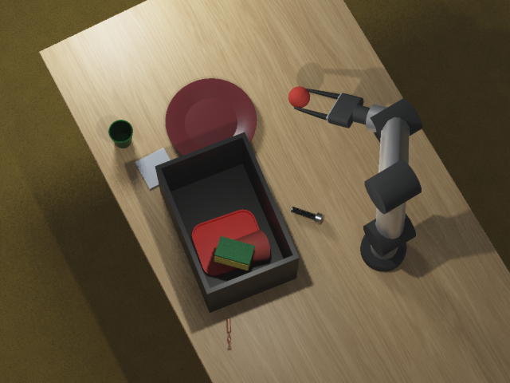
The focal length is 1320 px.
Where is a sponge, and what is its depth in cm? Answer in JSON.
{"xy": [234, 253], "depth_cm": 354.2}
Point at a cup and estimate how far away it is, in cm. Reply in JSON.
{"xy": [121, 133], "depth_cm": 381.1}
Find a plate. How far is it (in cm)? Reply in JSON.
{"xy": [209, 114], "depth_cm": 383.0}
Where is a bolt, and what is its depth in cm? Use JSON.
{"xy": [308, 215], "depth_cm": 371.9}
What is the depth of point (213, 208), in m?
3.74
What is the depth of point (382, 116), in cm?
348.4
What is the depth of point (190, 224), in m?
3.73
